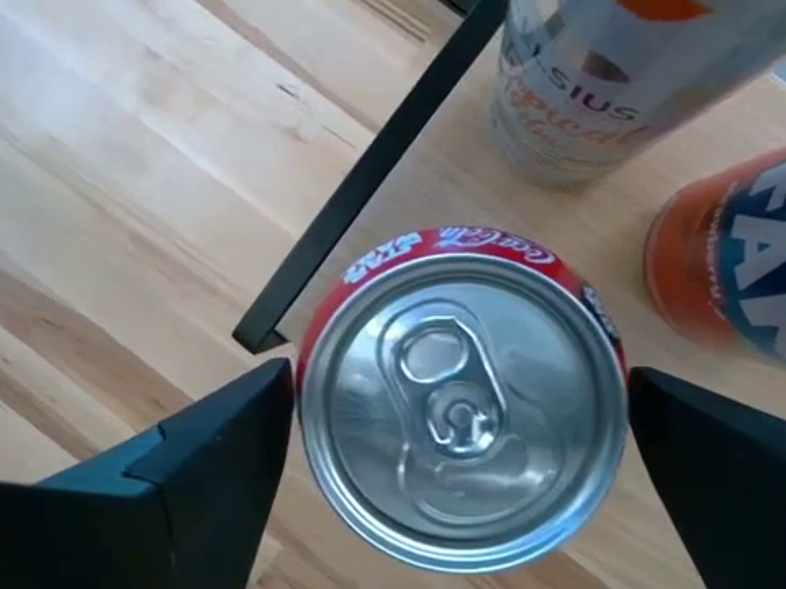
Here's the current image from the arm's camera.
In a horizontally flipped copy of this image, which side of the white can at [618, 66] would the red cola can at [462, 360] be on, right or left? Right.
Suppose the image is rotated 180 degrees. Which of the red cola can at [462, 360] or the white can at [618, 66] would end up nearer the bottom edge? The white can.
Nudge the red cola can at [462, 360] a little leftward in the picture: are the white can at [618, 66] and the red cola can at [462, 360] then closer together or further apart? Further apart.
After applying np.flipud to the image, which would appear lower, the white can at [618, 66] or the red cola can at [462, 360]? The white can.
